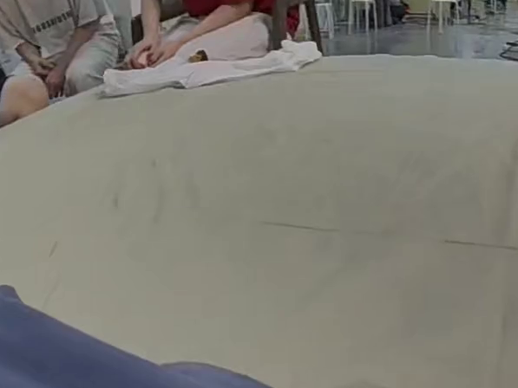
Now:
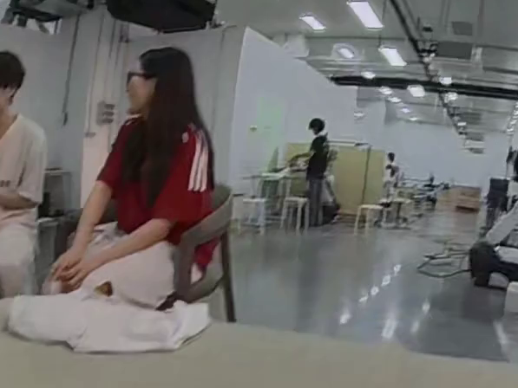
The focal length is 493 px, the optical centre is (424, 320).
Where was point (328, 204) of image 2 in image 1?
[396, 4]
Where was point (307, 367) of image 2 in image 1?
[439, 71]
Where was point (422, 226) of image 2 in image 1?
[495, 22]
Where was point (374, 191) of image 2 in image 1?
out of view
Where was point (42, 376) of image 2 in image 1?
[155, 107]
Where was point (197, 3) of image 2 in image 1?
out of view
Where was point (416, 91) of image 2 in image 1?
out of view
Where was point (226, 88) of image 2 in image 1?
out of view
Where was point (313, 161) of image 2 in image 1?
out of view
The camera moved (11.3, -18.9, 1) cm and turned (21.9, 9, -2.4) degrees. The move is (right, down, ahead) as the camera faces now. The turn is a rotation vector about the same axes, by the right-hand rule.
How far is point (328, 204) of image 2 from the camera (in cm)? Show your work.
In image 1: (396, 4)
Lens distortion: too large to triangulate
Estimated depth ≈ 693.4 cm
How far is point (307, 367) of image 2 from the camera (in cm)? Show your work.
In image 1: (439, 71)
Lens distortion: too large to triangulate
Estimated depth ≈ 84.4 cm
